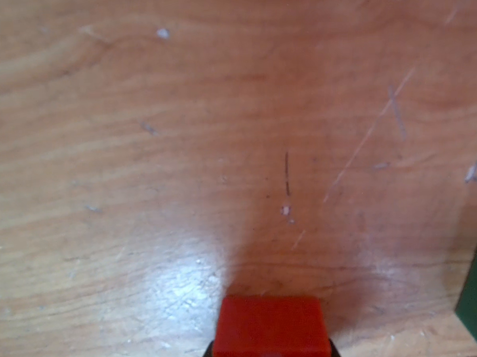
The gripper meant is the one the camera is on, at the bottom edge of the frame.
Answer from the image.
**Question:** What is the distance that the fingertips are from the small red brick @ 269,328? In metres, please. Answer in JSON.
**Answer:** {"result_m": 0.023}

